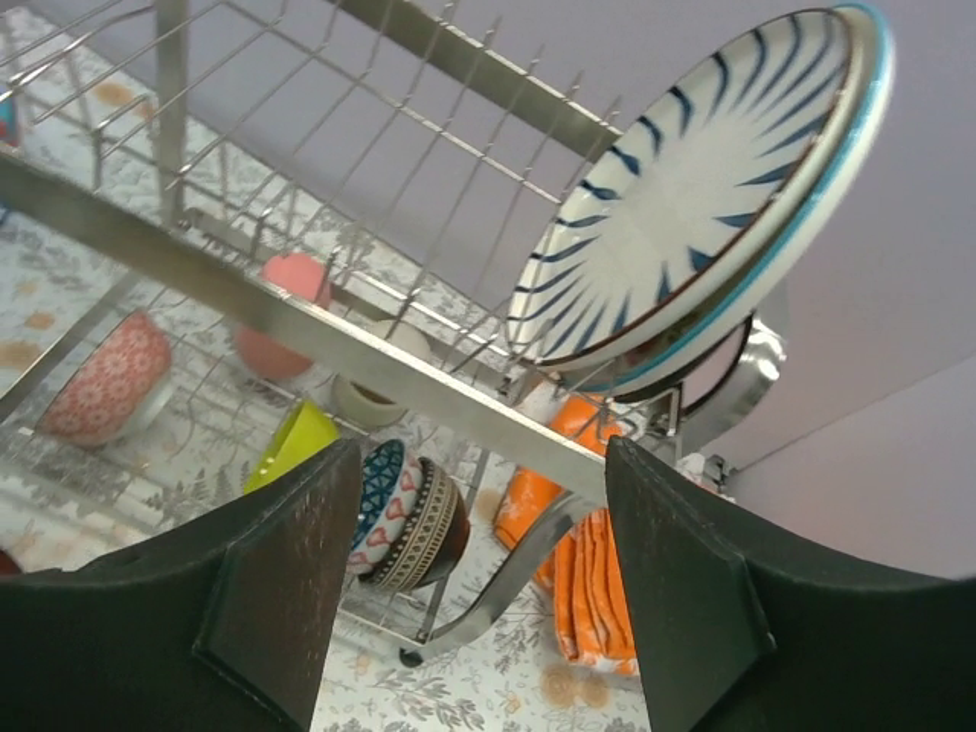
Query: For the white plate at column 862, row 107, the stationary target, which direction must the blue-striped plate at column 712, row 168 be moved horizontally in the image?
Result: Right
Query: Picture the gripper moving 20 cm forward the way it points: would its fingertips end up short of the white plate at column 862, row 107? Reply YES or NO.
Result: NO
